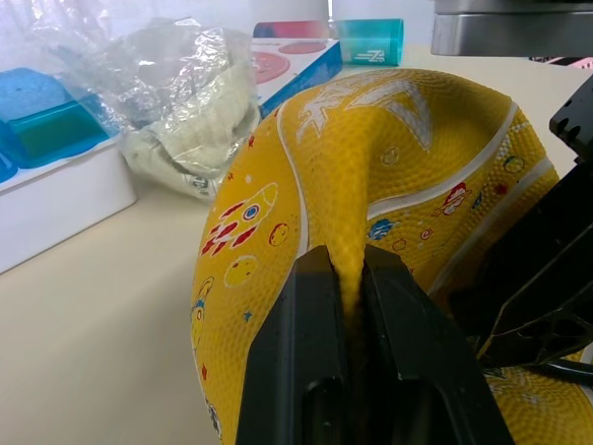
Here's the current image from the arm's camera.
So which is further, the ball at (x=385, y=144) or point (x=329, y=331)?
the ball at (x=385, y=144)

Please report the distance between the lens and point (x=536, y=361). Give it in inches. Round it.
4in

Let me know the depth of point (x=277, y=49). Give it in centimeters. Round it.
51cm

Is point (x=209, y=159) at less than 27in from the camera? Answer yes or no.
yes

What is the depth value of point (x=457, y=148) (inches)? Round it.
5in

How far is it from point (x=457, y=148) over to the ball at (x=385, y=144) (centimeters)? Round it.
3cm

